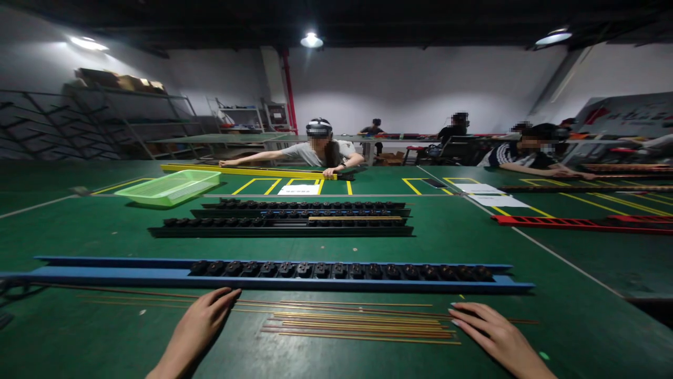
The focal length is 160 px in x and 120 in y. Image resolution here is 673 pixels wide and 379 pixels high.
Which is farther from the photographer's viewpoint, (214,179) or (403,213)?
(214,179)

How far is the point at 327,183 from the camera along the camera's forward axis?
1089 millimetres

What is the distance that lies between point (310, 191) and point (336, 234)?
1.482 ft

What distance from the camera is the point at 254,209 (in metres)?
0.685

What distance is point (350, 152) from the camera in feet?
4.339

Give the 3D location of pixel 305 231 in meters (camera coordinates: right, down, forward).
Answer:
(-0.118, 0.193, 0.555)

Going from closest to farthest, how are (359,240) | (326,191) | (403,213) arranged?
(359,240) < (403,213) < (326,191)

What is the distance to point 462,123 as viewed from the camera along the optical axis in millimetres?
3388

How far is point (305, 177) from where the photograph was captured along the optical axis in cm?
110.7

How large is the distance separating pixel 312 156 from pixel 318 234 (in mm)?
1034

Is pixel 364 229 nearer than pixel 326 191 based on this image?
Yes

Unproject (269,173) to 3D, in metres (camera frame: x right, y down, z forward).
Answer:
(-0.467, -0.135, 1.085)

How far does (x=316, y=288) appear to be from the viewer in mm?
379

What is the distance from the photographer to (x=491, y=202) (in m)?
0.840

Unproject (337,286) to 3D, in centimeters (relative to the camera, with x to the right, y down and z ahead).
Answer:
(-0.7, 29.6, 37.5)

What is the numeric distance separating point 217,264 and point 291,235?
207 mm

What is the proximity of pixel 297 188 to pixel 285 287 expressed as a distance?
0.669 meters

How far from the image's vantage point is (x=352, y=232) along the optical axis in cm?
56.3

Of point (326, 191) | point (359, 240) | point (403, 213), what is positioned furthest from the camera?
point (326, 191)

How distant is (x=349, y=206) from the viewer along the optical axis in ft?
2.207

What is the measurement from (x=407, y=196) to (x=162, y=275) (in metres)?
0.958

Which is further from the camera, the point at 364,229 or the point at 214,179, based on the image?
the point at 214,179

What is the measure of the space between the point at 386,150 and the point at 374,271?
417.7 cm
